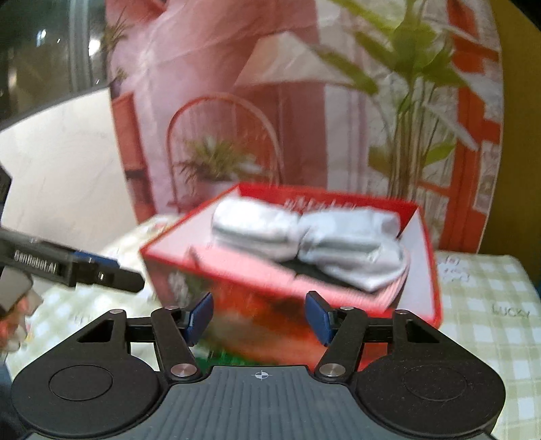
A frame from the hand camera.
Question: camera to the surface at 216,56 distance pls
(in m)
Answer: approximately 0.527 m

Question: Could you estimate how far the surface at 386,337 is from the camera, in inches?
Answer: approximately 3.1 in

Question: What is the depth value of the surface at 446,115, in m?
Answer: approximately 0.343 m

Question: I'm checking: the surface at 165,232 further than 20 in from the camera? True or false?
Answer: false

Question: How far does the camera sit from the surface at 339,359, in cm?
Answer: approximately 6.0 cm

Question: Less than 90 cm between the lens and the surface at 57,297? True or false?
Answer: true

